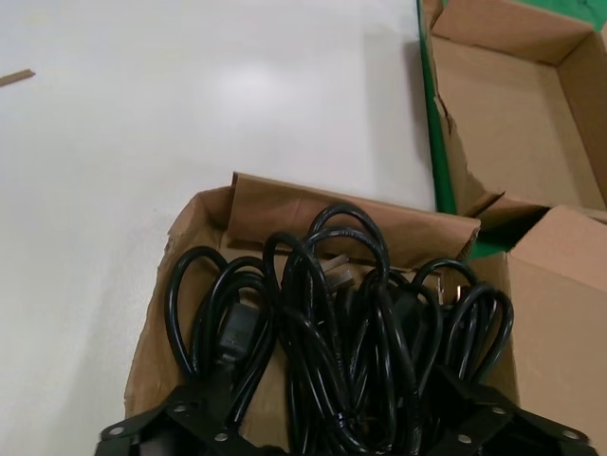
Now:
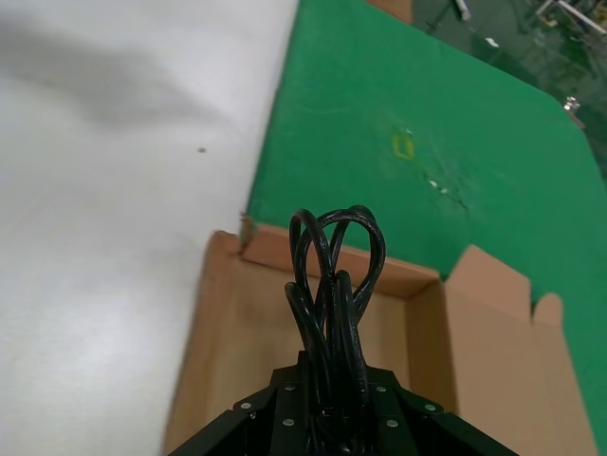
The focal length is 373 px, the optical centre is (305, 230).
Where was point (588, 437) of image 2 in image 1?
out of view
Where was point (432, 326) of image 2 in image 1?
[592, 68]
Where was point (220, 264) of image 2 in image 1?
[425, 26]
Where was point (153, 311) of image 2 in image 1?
[379, 68]
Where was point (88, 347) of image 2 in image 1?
[348, 86]
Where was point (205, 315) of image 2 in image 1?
[428, 52]
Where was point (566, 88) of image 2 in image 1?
out of view
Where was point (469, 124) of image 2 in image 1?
out of view
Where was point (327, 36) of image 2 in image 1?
out of view
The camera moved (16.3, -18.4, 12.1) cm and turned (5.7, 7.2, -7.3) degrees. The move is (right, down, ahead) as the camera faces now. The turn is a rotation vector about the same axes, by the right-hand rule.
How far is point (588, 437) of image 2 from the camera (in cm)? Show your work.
Match in image 1: out of view, so can't triangulate
Depth by eye ≈ 38.4 cm
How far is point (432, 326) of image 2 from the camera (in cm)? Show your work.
Match in image 1: (592, 68)
Lens distortion: small
Corrected for the turn = (592, 68) rotated by (-5.7, -7.2, 7.3) degrees = (530, 152)
Parallax in y = 152 - 326 = -174 px
Pixels from centre = 152 - 230 = -78 px
Depth = (focal length · move down - pixels from centre · move ahead) / parallax = (373 · (-18.4) - (-78) · 12.1) / (-174) = (-6863.2 - (-943.8)) / (-174) = -5919.4 / (-174) = 34.0 cm
